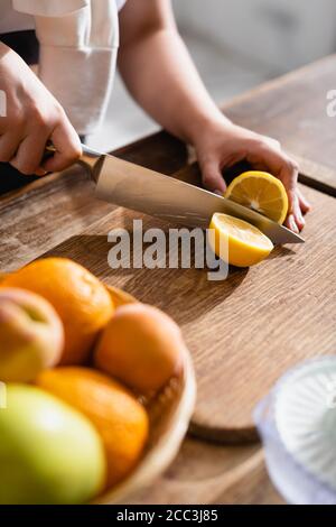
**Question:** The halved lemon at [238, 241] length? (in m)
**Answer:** 0.057

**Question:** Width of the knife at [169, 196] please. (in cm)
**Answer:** 3.9

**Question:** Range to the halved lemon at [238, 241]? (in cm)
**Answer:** 89.2

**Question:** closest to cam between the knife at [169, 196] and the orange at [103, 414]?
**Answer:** orange

